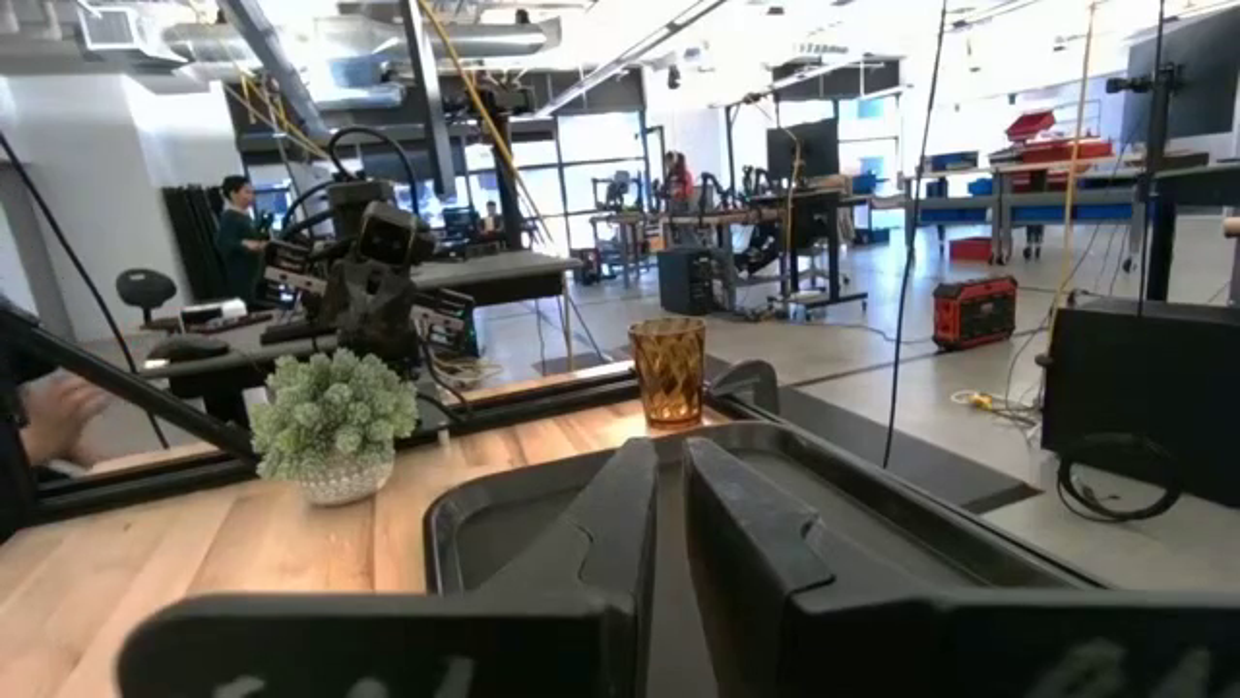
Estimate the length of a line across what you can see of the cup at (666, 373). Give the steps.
True size ~ 7.2 cm
Endpoints: (638, 373), (702, 373)
Apparent size = 702 - 638 = 64 px
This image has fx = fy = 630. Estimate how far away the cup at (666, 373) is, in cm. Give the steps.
Depth = focal length * true size / apparent size = 630 * 7.2 / 64 = 70.9 cm
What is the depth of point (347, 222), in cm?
60.7
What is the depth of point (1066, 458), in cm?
201.9
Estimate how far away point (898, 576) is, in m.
0.062
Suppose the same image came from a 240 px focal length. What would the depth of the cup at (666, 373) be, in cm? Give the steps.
Depth = focal length * true size / apparent size = 240 * 7.2 / 64 = 27.0 cm
